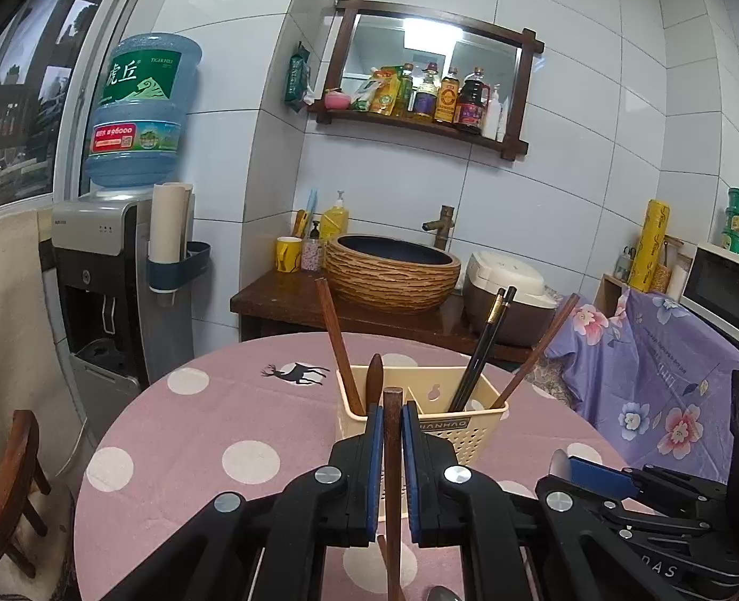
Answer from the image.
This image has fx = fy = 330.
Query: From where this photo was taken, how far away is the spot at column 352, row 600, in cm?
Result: About 19.0 cm.
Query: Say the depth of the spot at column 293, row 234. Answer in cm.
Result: About 111.2 cm.
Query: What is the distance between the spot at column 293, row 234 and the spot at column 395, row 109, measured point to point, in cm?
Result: About 55.0 cm.
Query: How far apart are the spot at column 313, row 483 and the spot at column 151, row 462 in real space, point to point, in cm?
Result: About 35.4 cm.
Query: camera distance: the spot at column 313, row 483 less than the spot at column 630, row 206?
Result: Yes.
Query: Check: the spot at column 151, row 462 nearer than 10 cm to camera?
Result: No.
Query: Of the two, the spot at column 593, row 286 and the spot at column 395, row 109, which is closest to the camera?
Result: The spot at column 395, row 109.
